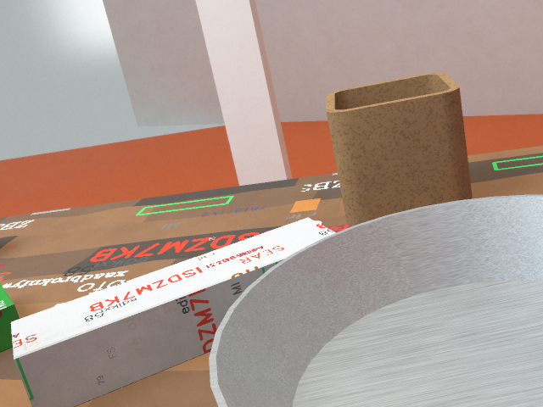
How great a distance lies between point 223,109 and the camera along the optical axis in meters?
1.749

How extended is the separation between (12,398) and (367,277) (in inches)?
8.17

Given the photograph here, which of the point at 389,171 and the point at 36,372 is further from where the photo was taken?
the point at 389,171

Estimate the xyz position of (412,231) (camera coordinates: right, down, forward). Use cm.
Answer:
(8.2, 1.6, 37.8)

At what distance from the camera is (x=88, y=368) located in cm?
34.3

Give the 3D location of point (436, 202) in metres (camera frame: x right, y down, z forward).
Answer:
(0.122, -0.001, 0.480)

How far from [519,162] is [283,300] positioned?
313 millimetres

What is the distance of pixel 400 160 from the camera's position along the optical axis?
0.472 metres

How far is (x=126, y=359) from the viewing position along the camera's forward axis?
34.9 centimetres

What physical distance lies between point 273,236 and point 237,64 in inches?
52.99

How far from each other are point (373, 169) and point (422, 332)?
0.170m

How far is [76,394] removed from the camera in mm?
343

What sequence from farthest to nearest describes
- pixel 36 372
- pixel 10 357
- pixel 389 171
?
pixel 389 171
pixel 10 357
pixel 36 372

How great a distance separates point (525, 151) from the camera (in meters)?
0.581

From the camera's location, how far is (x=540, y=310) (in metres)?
0.328

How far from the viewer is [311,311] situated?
1.135ft

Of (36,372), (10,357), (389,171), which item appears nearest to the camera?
(36,372)

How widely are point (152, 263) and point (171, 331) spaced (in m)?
0.165

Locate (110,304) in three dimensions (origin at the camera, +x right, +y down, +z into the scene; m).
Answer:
(-0.088, 0.055, 0.362)

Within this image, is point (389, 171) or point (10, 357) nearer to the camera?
point (10, 357)

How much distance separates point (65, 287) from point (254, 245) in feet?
0.602

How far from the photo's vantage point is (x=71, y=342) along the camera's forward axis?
13.23 inches

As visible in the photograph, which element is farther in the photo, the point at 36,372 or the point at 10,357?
the point at 10,357
